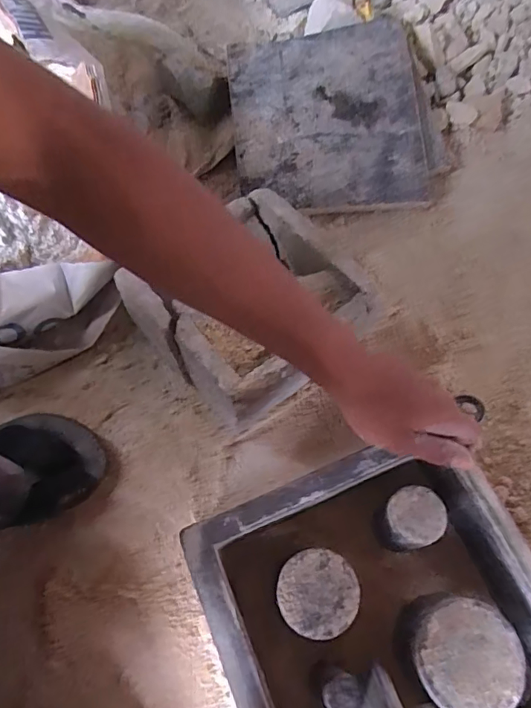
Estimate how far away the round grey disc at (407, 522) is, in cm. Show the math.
Edges: (374, 519), (448, 519)
True size ≈ 6.1 cm
Size in pixels = 448 − 374 = 74 px
Focal length ≈ 490 px
Depth = focal length × true size ÷ size in pixels = 490 × 6.1 ÷ 74 = 40.4 cm
